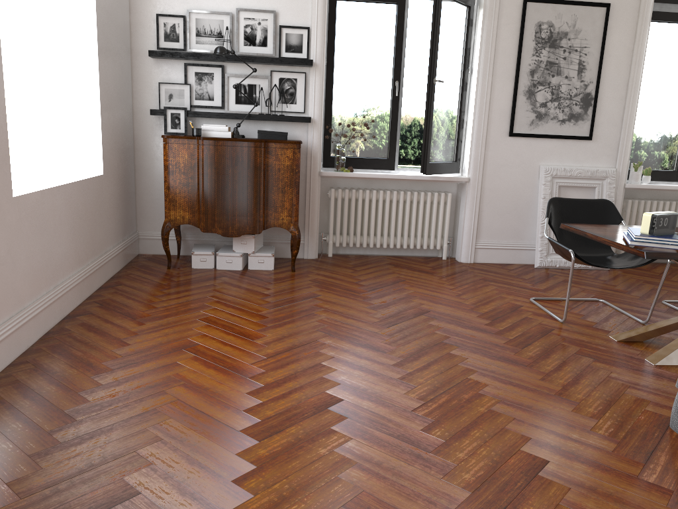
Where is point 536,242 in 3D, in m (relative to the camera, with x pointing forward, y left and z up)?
(6.17, -2.08, 0.26)

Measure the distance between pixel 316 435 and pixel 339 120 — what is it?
419cm

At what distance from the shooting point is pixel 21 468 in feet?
7.35

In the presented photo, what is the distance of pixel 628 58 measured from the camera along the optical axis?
596cm

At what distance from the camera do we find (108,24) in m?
4.83

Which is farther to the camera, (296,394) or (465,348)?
(465,348)

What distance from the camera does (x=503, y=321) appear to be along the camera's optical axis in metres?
4.32

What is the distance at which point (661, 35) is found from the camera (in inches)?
245

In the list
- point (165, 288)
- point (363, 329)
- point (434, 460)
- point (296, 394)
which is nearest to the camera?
point (434, 460)

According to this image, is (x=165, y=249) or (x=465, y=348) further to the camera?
(x=165, y=249)

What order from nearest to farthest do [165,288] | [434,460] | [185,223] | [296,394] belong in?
[434,460]
[296,394]
[165,288]
[185,223]

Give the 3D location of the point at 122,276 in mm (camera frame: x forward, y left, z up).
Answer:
(5080, 1871, -81)

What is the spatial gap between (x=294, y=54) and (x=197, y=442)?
4207 millimetres

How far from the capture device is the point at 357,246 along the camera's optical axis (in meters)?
6.28

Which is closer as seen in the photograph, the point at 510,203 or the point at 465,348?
the point at 465,348

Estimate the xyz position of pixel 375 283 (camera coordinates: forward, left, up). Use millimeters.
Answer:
(5254, -329, -143)

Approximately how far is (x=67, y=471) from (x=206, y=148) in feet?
11.2

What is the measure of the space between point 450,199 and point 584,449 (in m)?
3.98

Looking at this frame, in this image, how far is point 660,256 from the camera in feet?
10.4

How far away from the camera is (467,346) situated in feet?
12.4

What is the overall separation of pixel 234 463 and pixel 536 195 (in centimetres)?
485

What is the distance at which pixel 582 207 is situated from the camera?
4.76 metres

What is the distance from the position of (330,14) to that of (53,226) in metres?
3.53
